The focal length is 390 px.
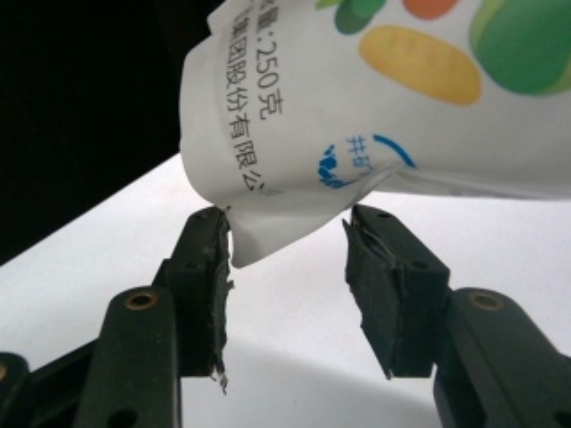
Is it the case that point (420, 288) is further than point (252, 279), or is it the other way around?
point (252, 279)

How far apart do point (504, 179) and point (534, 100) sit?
1.9cm

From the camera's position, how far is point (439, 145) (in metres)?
0.095

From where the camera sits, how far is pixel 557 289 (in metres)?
0.180

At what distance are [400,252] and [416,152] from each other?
0.093 ft

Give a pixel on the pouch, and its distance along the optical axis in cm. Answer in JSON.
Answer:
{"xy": [434, 116], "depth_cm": 9.2}

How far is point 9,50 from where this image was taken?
0.807 meters

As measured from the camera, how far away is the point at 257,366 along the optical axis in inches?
7.13

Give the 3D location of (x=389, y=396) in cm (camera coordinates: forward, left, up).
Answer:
(15.5, -4.1, -7.2)

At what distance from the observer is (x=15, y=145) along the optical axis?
85.7 centimetres

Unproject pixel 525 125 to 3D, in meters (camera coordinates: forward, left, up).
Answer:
(0.086, -0.051, 0.019)

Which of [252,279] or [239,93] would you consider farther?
[252,279]

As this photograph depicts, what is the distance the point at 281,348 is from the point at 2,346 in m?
0.191

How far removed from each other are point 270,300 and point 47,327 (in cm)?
15.5

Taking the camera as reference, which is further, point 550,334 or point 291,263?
point 291,263

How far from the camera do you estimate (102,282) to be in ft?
0.902

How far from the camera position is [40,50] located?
85.2cm

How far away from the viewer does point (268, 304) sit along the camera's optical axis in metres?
0.216
